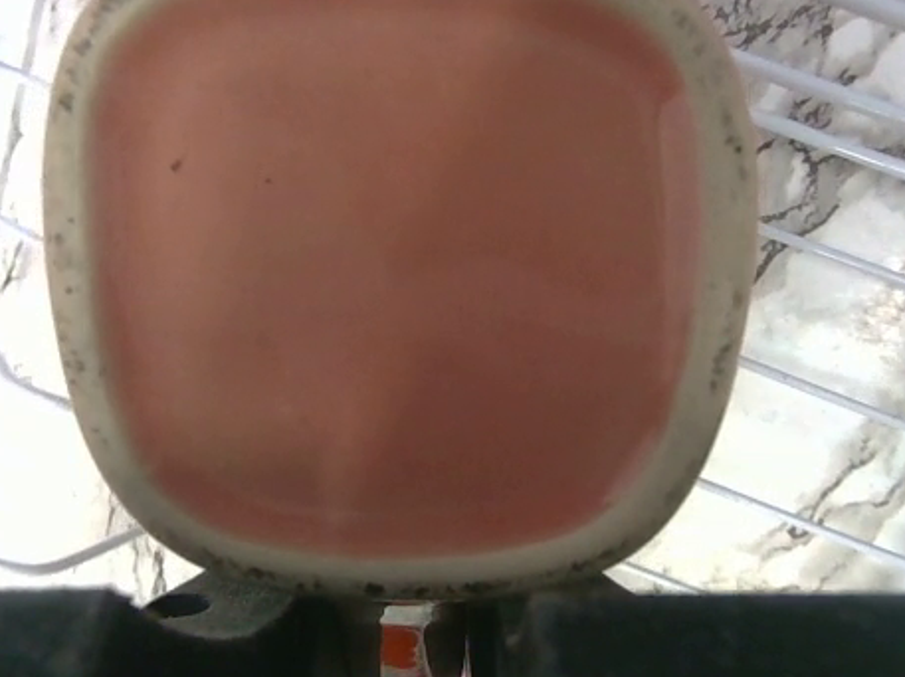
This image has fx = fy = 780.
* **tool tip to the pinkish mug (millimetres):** 79
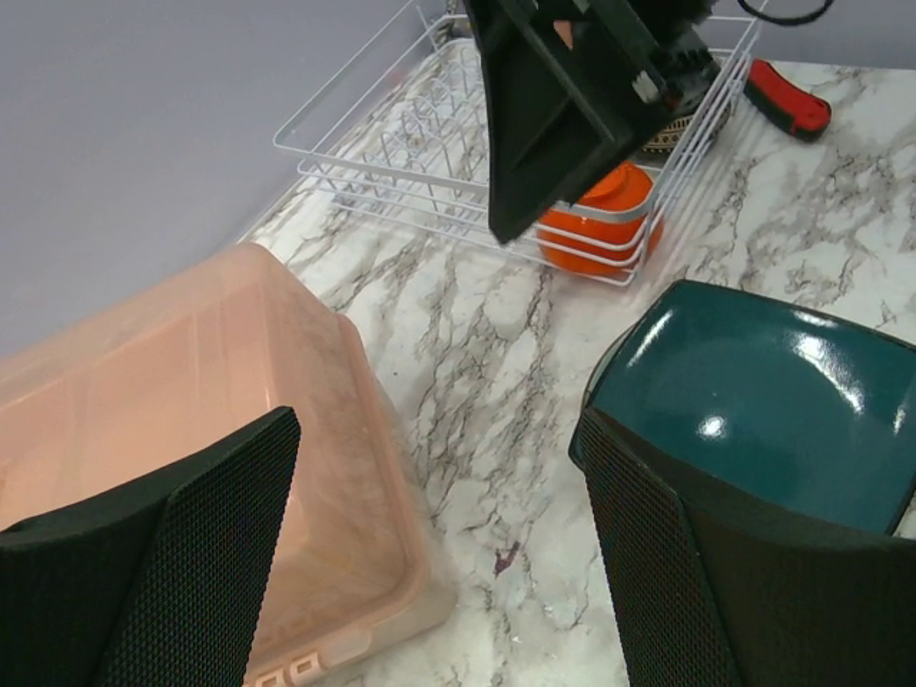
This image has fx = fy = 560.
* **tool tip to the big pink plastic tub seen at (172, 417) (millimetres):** 175
